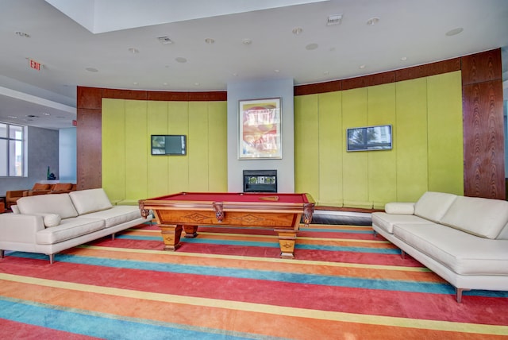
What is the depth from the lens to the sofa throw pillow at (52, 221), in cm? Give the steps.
Opposite edges: (43, 219), (61, 219)
True size across the view ~ 25.8 cm
Size in the image = 61 - 43 = 18 px
Focal length ~ 220 px
Distance from the camera = focal length * true size / size in the image = 220 * 25.8 / 18 = 315.3 cm
